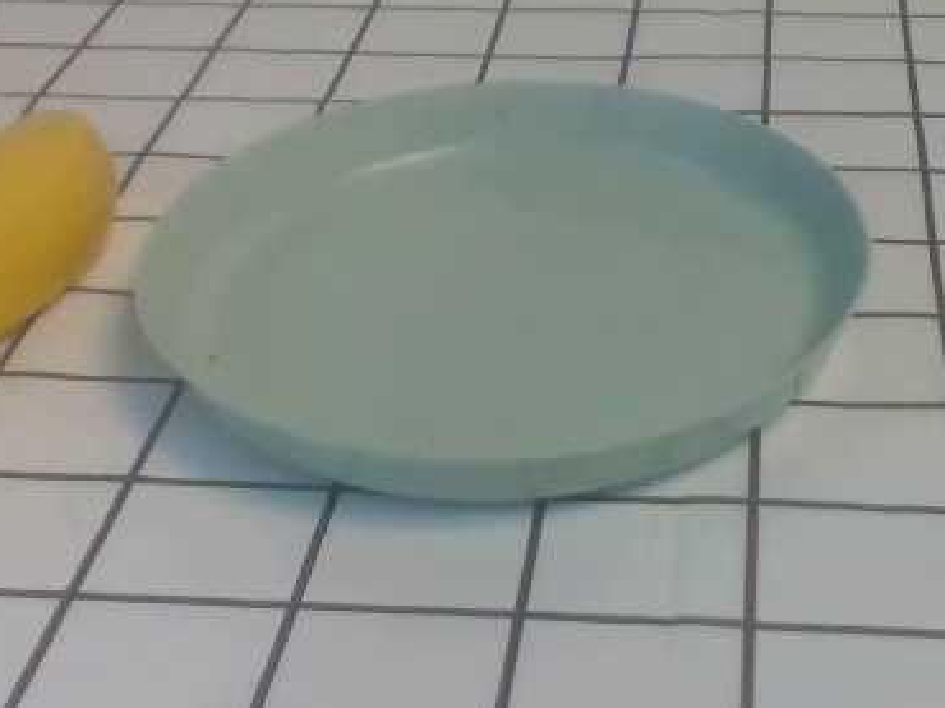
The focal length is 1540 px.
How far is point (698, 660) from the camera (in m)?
0.324
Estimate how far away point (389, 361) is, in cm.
40.0
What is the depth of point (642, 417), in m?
0.381
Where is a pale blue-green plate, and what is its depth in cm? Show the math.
Location: (476, 290)
Opposite edges: (136, 292), (856, 292)
Size in pixels = 856 − 136 = 720 px
Real size ≈ 18.7 cm
Distance = focal length × real size ÷ size in pixels = 1540 × 18.7 ÷ 720 = 40.0 cm
